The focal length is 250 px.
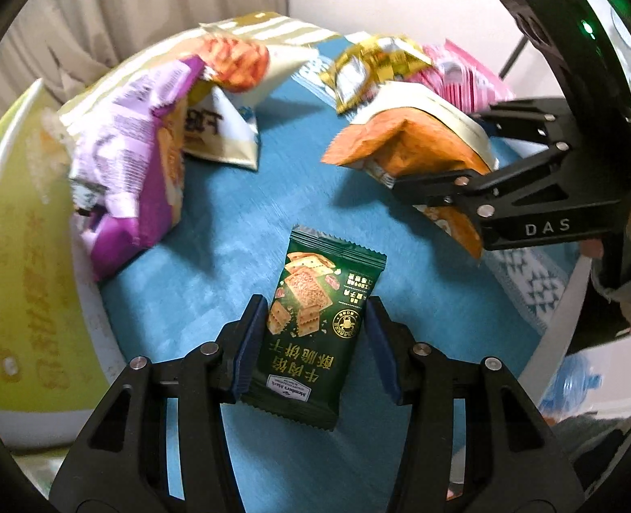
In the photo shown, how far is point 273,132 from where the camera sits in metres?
0.201

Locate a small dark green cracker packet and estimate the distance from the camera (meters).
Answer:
(316, 323), 0.118 meters

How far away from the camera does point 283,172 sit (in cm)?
18.6

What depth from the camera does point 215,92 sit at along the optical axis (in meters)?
0.139

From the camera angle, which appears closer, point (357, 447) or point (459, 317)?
point (357, 447)

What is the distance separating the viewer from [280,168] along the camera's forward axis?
18.7 centimetres

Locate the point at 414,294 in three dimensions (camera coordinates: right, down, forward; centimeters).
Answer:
(6.8, 2.7, 16.1)

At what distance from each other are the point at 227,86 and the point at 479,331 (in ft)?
0.852

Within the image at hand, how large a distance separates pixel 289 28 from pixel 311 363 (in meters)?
1.073

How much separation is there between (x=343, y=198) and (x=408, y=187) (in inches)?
2.24

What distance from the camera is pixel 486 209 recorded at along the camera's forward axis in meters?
0.095

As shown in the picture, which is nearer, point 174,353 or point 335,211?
point 174,353

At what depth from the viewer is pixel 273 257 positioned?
0.532 ft

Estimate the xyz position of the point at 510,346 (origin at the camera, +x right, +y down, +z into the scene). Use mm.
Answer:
(161, 78, 149)

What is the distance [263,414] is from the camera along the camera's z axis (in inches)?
5.17

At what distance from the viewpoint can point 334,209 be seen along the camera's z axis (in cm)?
17.8

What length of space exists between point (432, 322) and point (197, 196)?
19.6 centimetres
